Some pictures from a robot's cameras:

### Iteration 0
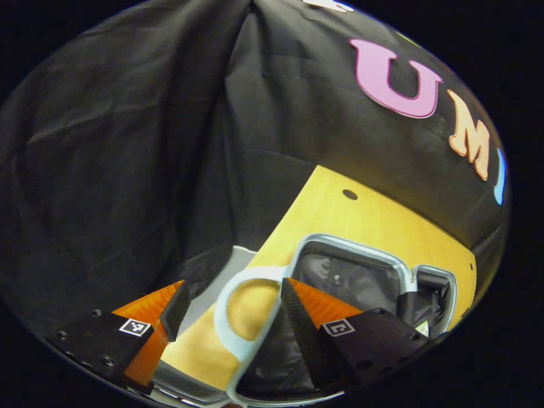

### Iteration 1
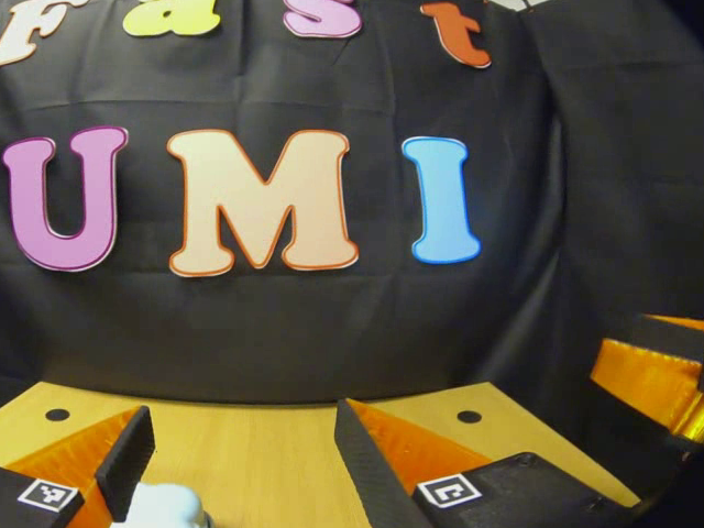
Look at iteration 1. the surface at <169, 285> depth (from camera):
57 cm.
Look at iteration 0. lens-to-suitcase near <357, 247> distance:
27 cm.
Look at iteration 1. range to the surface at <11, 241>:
46 cm.
